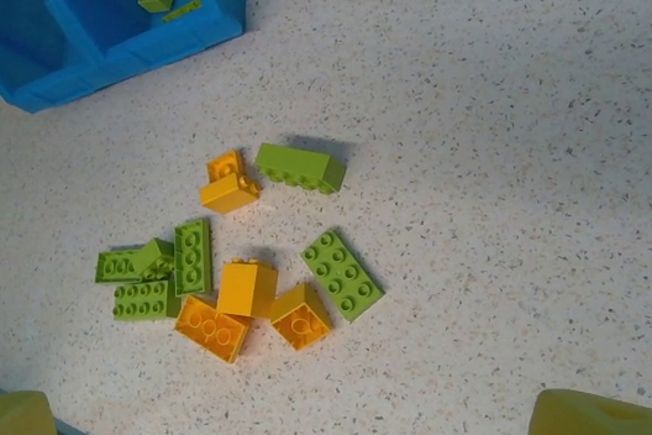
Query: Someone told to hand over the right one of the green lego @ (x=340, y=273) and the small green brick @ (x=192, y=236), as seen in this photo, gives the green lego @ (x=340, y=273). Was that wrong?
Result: No.
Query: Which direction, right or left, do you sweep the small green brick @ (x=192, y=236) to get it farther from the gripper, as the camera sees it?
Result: Left.
